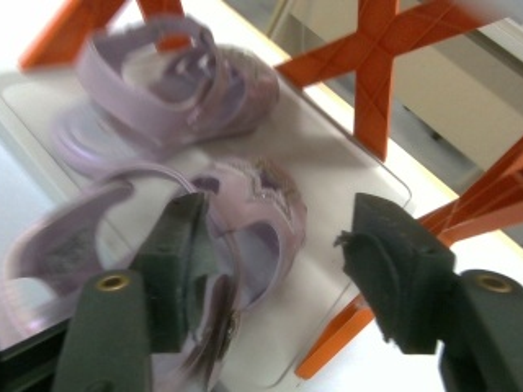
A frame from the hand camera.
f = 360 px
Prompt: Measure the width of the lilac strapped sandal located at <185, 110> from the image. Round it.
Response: around 7 cm

